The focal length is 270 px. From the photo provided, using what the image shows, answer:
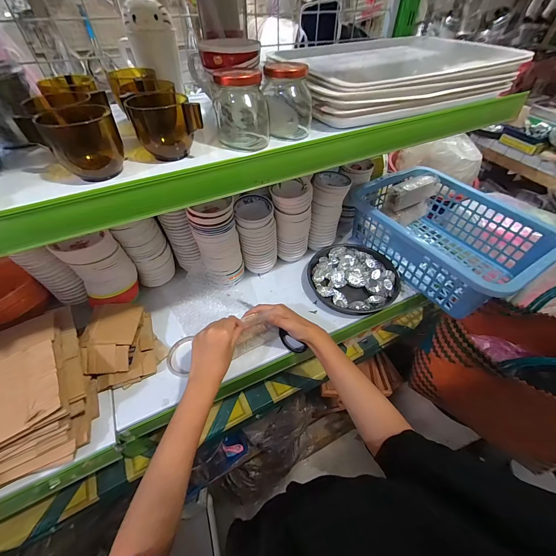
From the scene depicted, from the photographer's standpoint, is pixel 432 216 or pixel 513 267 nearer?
pixel 513 267

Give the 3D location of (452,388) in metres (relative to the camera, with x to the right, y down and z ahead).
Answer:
(0.420, 0.265, 0.654)

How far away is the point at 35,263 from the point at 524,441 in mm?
1072

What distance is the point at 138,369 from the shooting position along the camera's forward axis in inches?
19.95

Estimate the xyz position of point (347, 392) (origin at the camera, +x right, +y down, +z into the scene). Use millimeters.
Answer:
(123, 201, 478)

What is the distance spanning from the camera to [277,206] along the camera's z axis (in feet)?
1.950

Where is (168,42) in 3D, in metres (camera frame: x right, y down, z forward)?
(-0.175, -0.376, 0.435)

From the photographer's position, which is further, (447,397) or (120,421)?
(447,397)

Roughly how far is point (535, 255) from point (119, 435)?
3.096ft

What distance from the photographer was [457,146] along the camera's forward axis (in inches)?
39.85

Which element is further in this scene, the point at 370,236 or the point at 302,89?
the point at 370,236

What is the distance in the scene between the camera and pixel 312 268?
68.0 centimetres

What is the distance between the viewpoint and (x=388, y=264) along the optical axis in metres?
0.691

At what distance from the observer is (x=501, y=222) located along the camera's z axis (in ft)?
2.245

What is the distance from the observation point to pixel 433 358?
2.265 ft

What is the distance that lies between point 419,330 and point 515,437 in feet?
1.055

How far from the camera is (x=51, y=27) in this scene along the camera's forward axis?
4.950 ft

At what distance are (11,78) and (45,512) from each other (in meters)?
0.689

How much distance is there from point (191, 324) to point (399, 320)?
21.70 inches

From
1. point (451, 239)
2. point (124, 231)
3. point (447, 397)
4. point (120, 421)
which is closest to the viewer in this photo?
point (120, 421)

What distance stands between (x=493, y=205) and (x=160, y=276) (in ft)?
2.760

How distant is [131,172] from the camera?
0.334m

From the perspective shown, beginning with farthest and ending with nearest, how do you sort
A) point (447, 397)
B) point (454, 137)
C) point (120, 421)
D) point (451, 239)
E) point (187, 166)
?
point (454, 137) → point (451, 239) → point (447, 397) → point (120, 421) → point (187, 166)
